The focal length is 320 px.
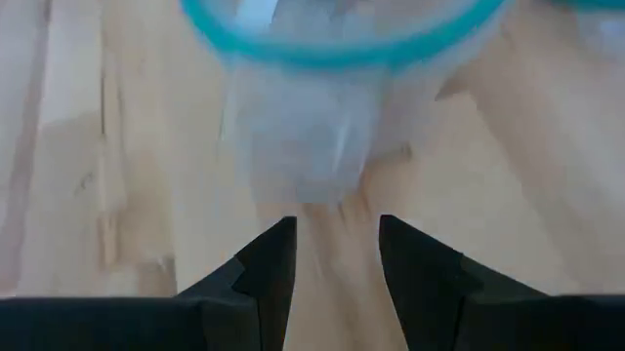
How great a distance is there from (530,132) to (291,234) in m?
0.147

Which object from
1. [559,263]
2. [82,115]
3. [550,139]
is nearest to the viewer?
[559,263]

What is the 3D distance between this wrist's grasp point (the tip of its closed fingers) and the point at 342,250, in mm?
49

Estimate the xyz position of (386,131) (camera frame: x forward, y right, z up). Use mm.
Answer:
(175, 42, 25)

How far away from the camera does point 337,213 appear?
16.2 cm

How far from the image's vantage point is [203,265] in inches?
6.32

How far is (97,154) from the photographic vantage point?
19.4 centimetres

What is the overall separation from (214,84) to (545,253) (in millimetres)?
202

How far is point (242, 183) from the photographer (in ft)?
0.572

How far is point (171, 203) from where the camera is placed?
0.176m

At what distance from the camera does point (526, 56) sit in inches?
7.17

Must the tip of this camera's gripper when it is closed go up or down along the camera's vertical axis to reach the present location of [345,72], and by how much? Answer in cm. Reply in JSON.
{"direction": "up", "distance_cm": 6.7}

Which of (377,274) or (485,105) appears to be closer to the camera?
(377,274)

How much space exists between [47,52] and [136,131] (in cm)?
11.5

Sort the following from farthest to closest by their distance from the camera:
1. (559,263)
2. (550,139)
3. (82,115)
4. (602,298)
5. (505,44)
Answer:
(82,115) > (505,44) > (550,139) > (559,263) > (602,298)

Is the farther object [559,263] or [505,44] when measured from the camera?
[505,44]

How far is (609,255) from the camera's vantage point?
5.47 inches

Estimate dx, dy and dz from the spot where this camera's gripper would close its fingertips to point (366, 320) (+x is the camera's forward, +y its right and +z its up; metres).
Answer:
(0.032, 0.015, -0.046)

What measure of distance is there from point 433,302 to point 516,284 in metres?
0.017

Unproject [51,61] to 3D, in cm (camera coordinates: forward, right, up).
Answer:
(23.0, -19.0, 8.4)

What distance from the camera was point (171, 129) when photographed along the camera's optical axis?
0.194 metres

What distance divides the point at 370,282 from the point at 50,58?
0.272m

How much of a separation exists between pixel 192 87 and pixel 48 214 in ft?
0.370

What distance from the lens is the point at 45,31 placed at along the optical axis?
243 mm

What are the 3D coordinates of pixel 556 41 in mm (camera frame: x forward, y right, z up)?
(183, 144, 79)

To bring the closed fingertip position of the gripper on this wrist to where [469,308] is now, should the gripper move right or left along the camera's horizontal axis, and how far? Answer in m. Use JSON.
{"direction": "right", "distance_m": 0.018}

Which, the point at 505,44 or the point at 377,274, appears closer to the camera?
the point at 377,274
